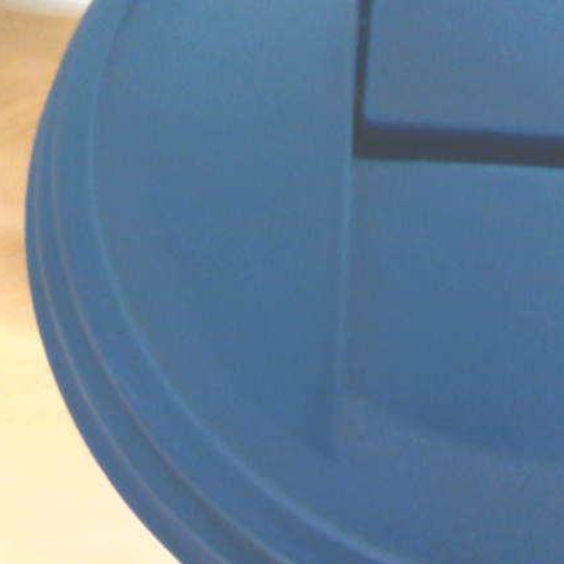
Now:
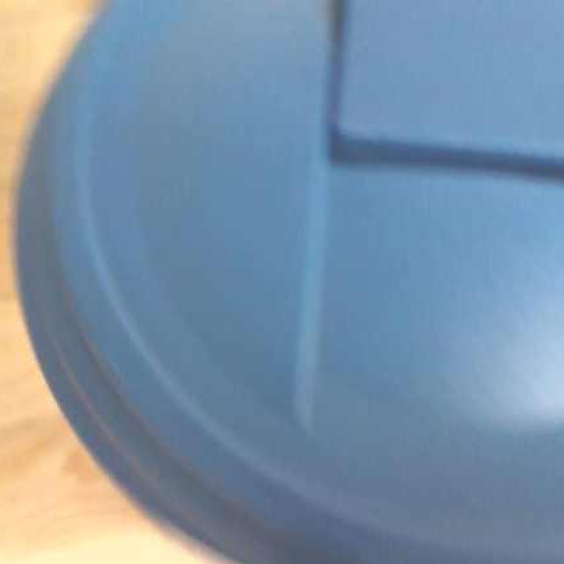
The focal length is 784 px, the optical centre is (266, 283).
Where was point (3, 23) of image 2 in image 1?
out of view
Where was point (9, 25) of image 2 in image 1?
out of view
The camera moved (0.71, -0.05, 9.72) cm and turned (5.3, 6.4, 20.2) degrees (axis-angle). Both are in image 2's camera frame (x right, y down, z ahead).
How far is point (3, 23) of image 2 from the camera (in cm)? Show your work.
In image 1: out of view, so can't triangulate
Estimated depth: about 38.0 cm
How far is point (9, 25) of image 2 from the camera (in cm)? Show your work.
In image 1: out of view, so can't triangulate
Estimated depth: about 38.1 cm
